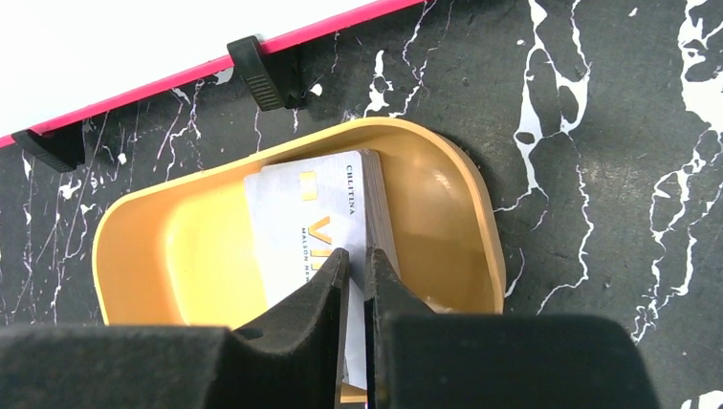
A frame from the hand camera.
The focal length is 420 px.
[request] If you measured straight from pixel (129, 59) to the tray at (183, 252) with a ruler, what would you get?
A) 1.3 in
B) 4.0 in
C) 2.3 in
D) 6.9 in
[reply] B
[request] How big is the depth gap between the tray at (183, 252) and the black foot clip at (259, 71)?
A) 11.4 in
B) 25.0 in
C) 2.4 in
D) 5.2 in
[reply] C
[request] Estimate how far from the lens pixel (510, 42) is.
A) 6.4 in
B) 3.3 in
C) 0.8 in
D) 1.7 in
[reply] A
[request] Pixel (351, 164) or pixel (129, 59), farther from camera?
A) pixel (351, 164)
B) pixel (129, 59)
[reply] B
